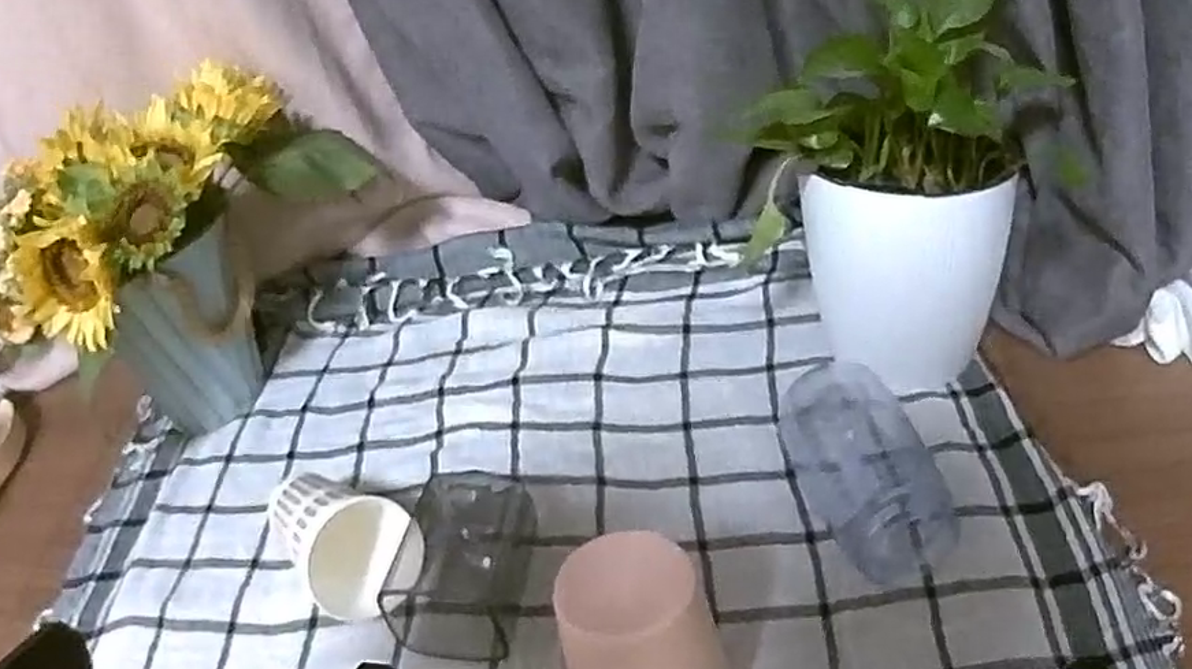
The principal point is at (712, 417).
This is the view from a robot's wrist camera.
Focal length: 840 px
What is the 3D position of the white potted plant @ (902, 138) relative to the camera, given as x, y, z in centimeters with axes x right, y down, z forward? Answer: (11.4, -18.3, 49.9)
